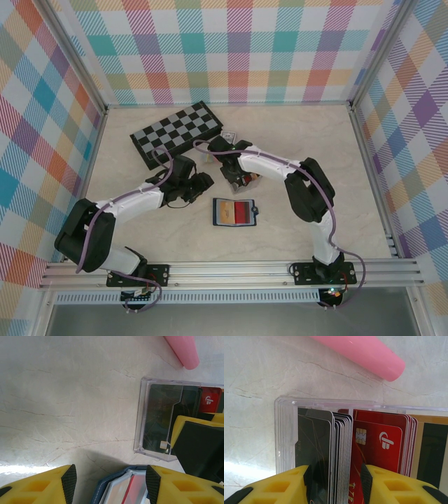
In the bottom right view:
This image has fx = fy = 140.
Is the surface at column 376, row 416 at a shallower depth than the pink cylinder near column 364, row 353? Yes
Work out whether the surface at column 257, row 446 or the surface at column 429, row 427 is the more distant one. The surface at column 257, row 446
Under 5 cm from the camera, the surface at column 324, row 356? No
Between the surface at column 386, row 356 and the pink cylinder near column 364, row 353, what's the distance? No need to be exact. 2 cm
